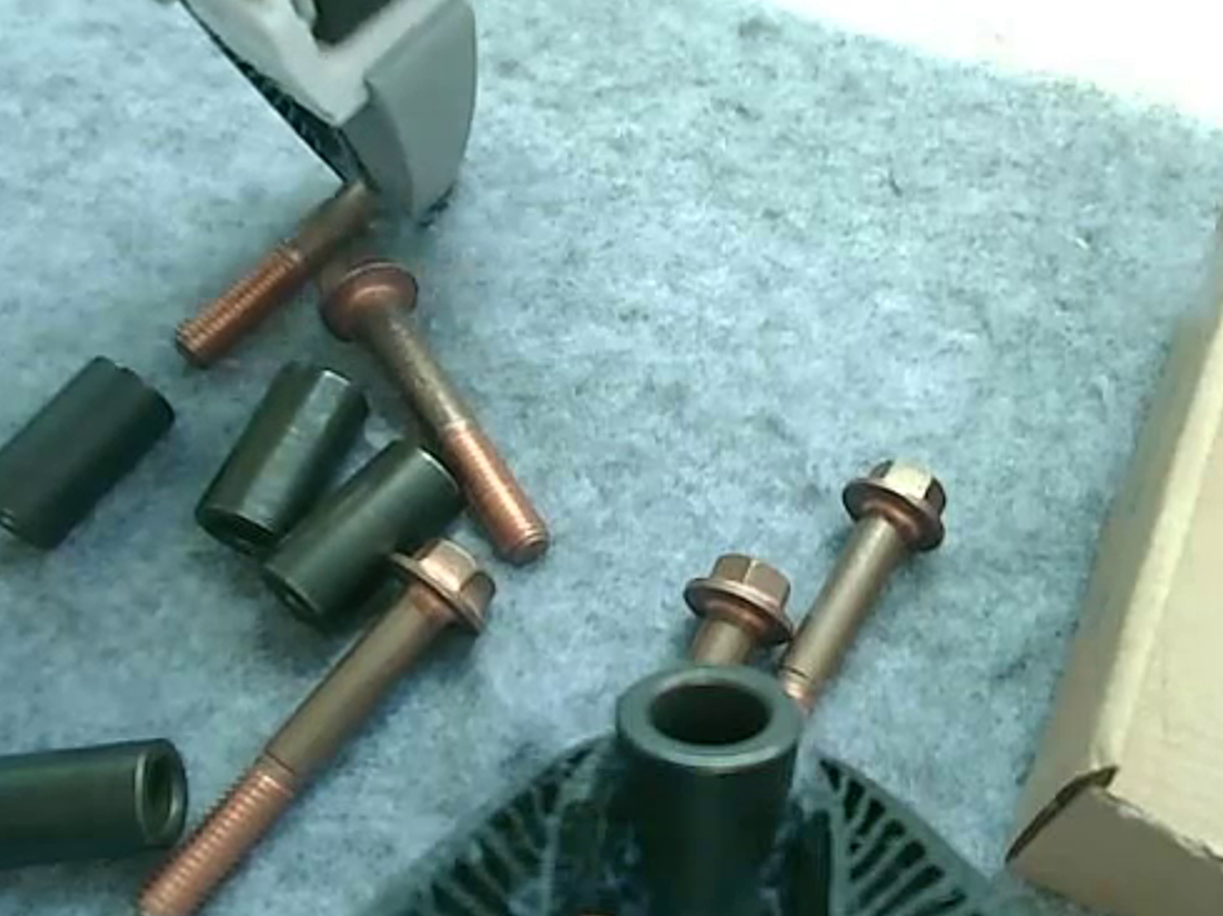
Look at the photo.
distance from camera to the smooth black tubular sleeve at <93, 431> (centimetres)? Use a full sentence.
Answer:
The z-distance from the camera to the smooth black tubular sleeve at <93, 431> is 20.7 cm.
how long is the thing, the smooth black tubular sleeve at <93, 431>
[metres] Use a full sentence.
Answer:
Measured along its longest side, the smooth black tubular sleeve at <93, 431> is about 0.035 m.
